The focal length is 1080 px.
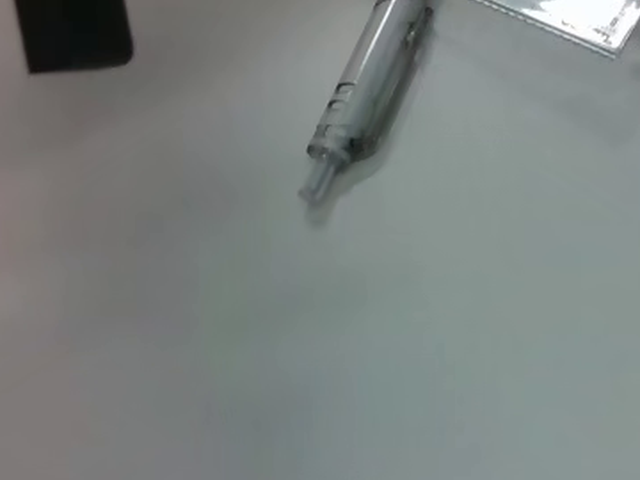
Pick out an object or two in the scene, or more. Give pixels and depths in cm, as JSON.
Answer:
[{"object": "pen", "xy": [363, 89], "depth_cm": 27.5}]

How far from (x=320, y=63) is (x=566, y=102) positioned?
2.55 inches

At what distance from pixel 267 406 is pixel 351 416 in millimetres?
21

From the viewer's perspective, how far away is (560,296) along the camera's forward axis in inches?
10.27

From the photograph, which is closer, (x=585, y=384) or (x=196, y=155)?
(x=585, y=384)

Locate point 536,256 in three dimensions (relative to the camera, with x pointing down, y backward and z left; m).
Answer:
(0.004, -0.265, -0.053)

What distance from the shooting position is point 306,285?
0.271 m

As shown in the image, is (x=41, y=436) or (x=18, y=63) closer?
(x=41, y=436)

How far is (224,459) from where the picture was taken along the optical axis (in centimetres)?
26.1

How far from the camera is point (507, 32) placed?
0.285 meters

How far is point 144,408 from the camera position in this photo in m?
0.268

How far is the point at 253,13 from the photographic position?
29.7 cm

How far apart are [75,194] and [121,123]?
0.074 ft

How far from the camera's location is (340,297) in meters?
0.269

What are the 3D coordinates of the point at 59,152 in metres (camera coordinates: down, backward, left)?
(-0.023, -0.293, 0.068)

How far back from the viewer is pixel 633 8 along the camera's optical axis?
26.1 cm

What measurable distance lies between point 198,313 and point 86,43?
0.132 m
